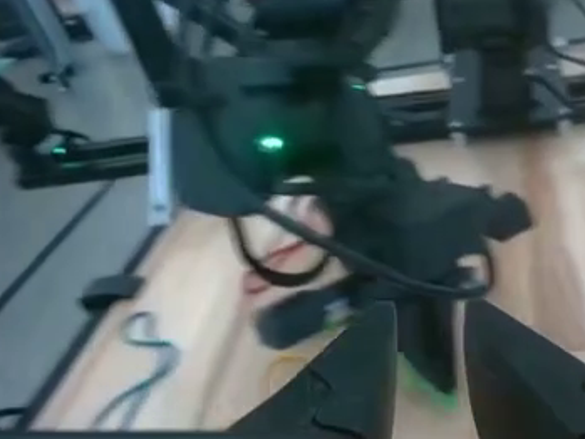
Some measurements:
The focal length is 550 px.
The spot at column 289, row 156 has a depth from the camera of 10.6 inches.
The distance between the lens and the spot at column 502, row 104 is 21.0 inches.
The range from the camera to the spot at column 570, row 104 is 20.1 inches.
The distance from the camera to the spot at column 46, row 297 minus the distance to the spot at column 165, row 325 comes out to 67.2 inches.
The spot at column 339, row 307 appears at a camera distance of 12.1 inches.
